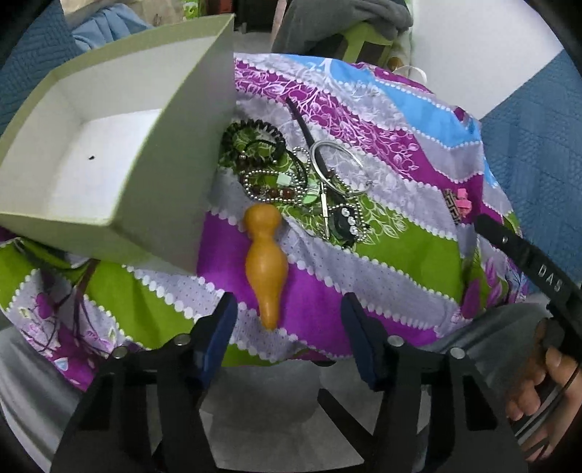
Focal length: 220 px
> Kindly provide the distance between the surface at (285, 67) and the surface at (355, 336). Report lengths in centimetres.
28.4 cm
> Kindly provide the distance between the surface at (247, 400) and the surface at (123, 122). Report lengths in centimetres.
63.4 cm
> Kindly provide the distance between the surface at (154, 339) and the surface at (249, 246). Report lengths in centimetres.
10.4 cm
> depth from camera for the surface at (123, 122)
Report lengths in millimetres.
185 mm
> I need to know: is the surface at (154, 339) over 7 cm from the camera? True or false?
true
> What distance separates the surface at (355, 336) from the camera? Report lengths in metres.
0.089 m
